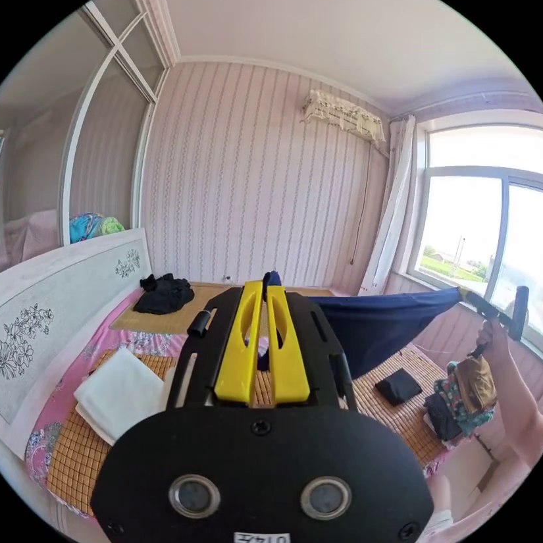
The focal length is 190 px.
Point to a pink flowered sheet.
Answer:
(49, 420)

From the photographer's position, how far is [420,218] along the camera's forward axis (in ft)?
6.992

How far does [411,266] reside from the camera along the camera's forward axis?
224.8cm

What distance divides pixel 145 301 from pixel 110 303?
0.331 metres

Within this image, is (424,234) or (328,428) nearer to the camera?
(328,428)

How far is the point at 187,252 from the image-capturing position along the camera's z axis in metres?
2.082

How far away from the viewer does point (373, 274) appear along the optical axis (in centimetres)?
244.4

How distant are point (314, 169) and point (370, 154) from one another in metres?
0.933

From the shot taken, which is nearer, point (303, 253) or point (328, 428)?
point (328, 428)

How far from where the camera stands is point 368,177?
7.253 feet

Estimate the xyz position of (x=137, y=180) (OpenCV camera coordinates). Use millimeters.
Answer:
(-1481, -1047, 1612)

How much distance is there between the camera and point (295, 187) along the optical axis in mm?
2094

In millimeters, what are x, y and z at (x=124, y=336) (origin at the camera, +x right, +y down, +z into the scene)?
(-1010, 429, 982)

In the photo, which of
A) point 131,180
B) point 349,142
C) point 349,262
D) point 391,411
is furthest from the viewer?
point 349,262

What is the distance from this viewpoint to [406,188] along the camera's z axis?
2036 millimetres

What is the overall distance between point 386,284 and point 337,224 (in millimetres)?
1173

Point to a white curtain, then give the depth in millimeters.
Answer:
(397,209), 2119 millimeters

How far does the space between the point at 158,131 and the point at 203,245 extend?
4.868ft

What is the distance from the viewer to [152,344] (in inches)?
39.96

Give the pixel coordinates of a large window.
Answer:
[503,249]

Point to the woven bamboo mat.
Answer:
(75, 453)
